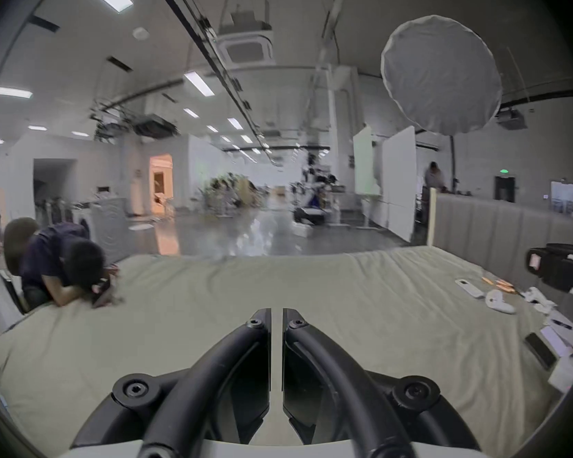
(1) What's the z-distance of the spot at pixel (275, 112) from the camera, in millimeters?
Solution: Maybe 6834 mm.
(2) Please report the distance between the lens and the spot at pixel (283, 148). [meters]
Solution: 6.943 m, roughly.
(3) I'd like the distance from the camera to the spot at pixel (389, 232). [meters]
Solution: Its depth is about 3.541 m.
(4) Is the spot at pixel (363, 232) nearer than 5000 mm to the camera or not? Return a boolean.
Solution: True
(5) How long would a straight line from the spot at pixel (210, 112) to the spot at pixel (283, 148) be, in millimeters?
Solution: Best guess: 3186 mm.
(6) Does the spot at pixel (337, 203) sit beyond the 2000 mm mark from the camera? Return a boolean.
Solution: True
